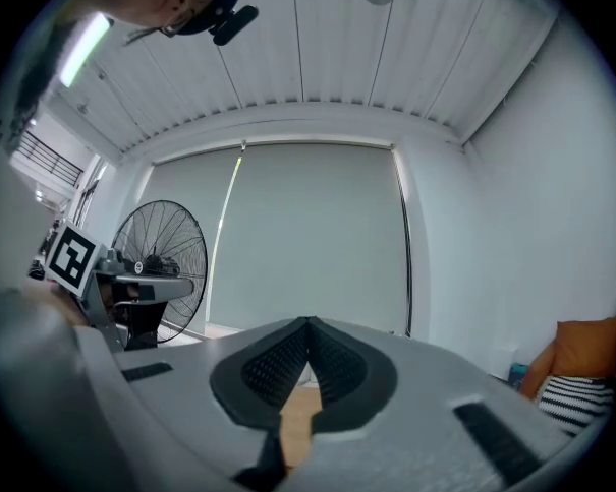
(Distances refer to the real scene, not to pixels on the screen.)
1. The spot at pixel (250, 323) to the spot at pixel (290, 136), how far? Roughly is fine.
2.0 metres
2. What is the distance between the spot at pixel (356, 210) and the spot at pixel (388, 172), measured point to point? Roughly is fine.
0.6 metres
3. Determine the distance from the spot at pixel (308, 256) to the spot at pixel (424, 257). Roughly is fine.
1.0 metres
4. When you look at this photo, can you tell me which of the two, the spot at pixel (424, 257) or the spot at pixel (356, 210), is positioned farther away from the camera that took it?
the spot at pixel (356, 210)
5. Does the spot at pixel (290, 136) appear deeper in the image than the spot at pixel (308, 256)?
yes
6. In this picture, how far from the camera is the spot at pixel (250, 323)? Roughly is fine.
1.2 metres
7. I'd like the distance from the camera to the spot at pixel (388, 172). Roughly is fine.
1.5 metres
